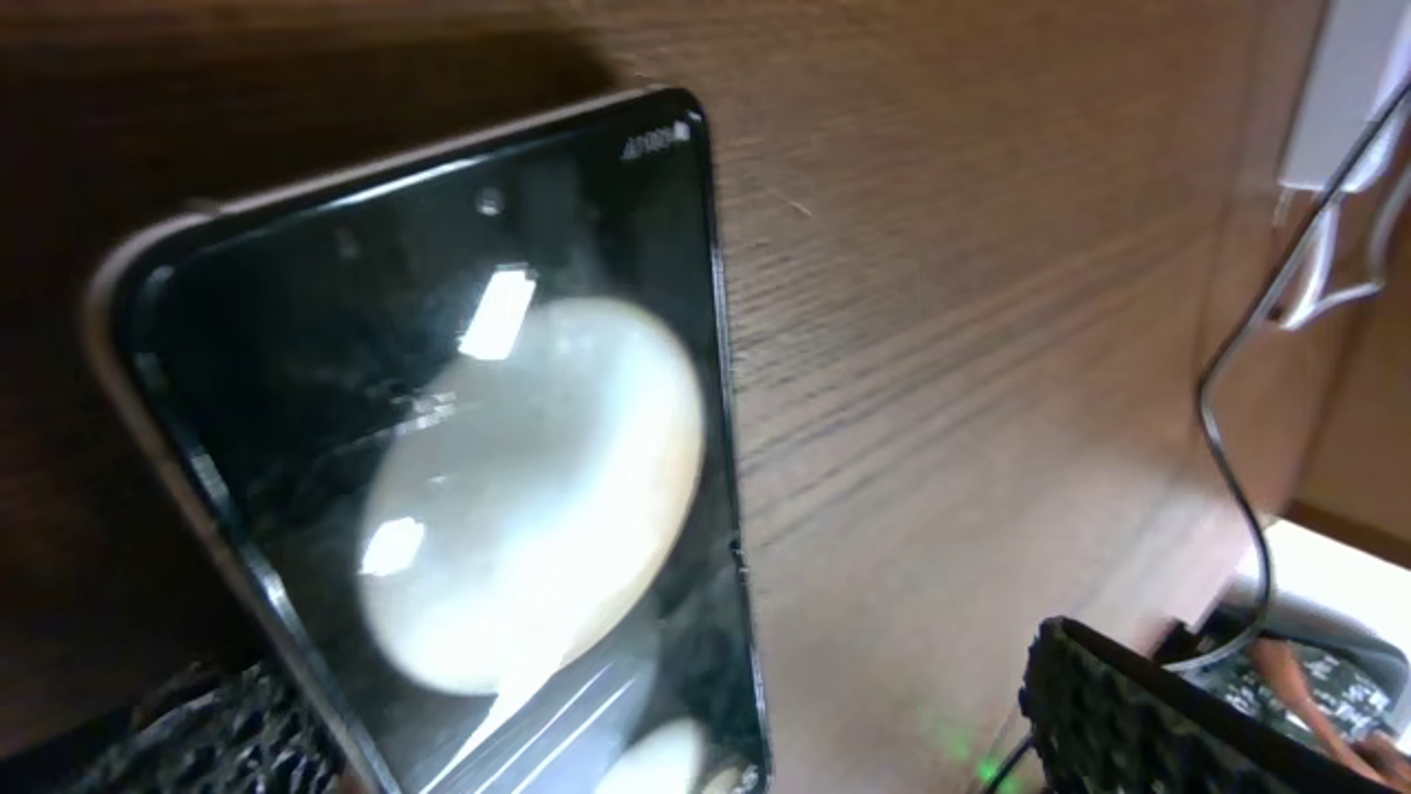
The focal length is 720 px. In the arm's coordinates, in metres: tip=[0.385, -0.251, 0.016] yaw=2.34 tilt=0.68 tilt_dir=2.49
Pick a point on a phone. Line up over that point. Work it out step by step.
Phone: pixel (408, 349)
Going straight down, the gripper lands at: (625, 588)
Gap right in the image ≈ -0.028 m
Gap up in the image ≈ 0.043 m
Image right, in the arm's axes = (cos(yaw), sin(yaw)) = (cos(2.34), sin(2.34)) = (-0.696, 0.718)
Image up, in the arm's axes = (-sin(yaw), cos(yaw)) = (-0.718, -0.696)
Move = gap right × image right + gap up × image up = -0.028 × (-0.696, 0.718) + 0.043 × (-0.718, -0.696) = (-0.011, -0.050) m
New position = tip + move = (0.385, -0.251) + (-0.011, -0.050) = (0.374, -0.301) m
Length of the move = √((-0.011)² + (-0.050)²) = 0.051 m
Lined up to begin with (within 0.02 m)? 0.051 ≥ 0.02, so no
